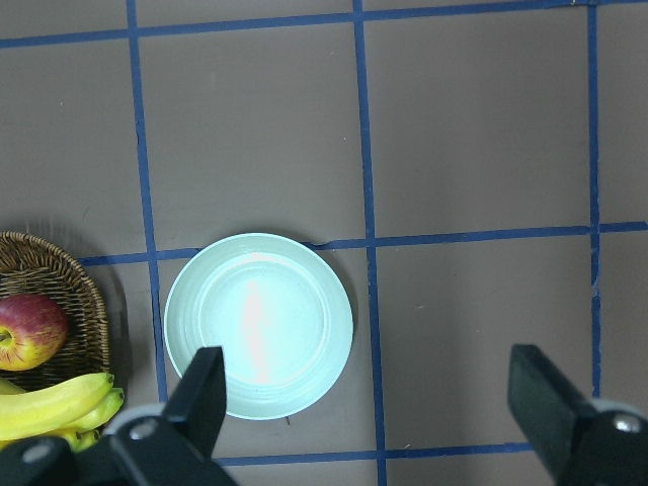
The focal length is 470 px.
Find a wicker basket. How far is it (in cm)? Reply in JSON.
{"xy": [34, 267], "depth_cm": 50.6}
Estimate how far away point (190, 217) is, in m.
0.512
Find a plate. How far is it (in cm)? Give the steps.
Position in the image: (257, 296)
Edges: (185, 265), (333, 382)
Size in the image = sqrt((333 - 185)**2 + (382 - 265)**2) = 189 px
True size ~ 19.8 cm
Depth = focal length * true size / size in the image = 470 * 19.8 / 189 = 49.2 cm
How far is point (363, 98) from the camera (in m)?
0.500
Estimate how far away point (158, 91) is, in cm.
50.3
